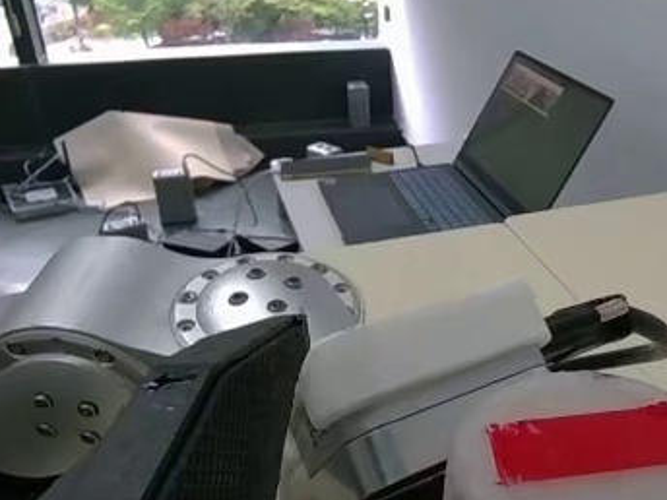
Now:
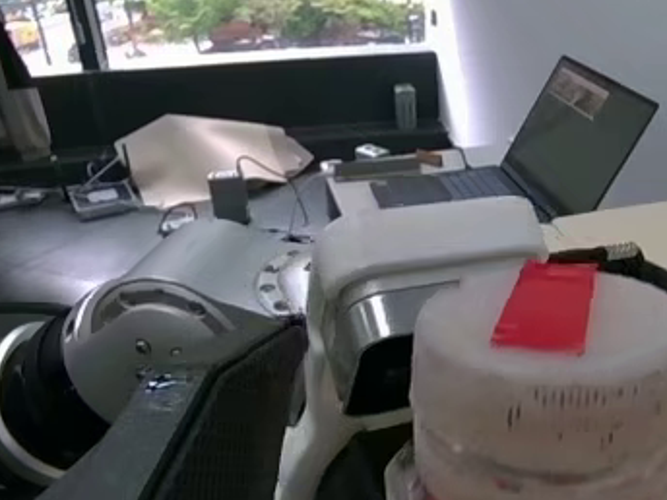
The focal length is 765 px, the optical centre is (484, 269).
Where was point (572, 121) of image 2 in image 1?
[527, 117]
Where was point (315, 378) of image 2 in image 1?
hidden
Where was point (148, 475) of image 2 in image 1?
on the gripper
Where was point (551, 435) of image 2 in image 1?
moved
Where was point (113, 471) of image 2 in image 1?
on the gripper
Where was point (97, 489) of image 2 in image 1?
on the gripper
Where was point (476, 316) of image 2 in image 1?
moved
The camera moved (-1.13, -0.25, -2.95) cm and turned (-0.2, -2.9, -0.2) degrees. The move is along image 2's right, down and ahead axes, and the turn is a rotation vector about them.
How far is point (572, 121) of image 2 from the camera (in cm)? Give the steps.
In image 1: (527, 117)
Lens distortion: small
Without the rotation = (527, 117) rotated by (0.2, 2.9, 0.2) degrees = (567, 114)
Shift in y = 114 - 121 = -7 px, too small to triangulate
Depth by eye: about 96.4 cm
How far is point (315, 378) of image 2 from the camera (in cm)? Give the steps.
In image 1: hidden, so can't triangulate
Depth by eye: about 14.7 cm
